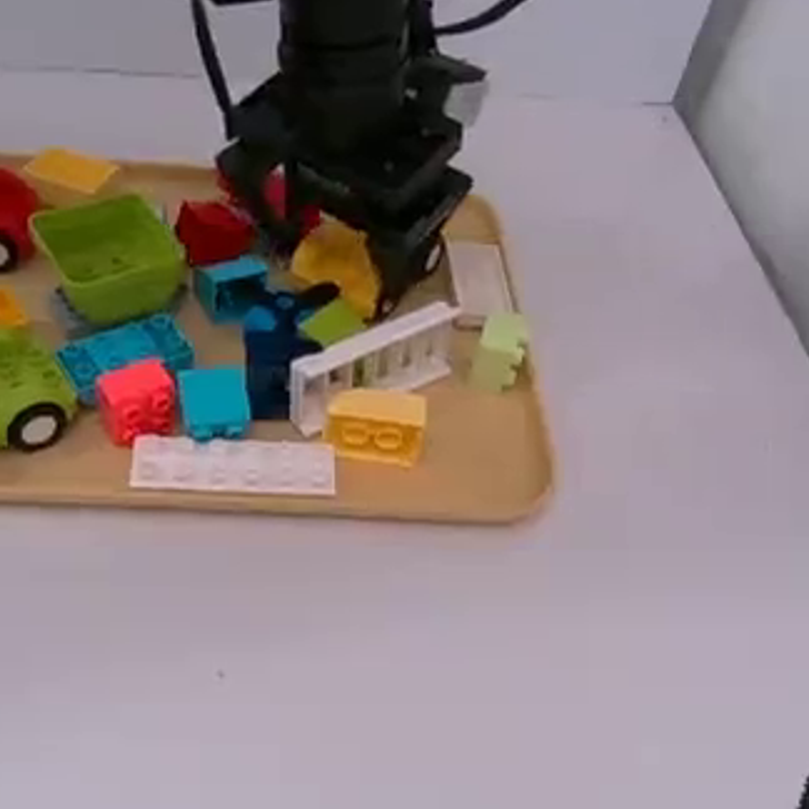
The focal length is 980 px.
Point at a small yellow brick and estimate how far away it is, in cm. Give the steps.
Location: (375, 428)
Opposite edges: (325, 423), (425, 429)
Size in pixels = √((425 - 325)² + (429 - 423)²) = 100 px
Actual size ≈ 4.8 cm
Distance = focal length · actual size / size in pixels = 980 · 4.8 / 100 = 47.0 cm
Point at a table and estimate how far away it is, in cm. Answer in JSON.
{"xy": [345, 665], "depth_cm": 41.7}
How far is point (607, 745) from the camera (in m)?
0.406
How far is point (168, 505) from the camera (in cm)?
45.5
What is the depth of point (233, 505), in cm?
45.7
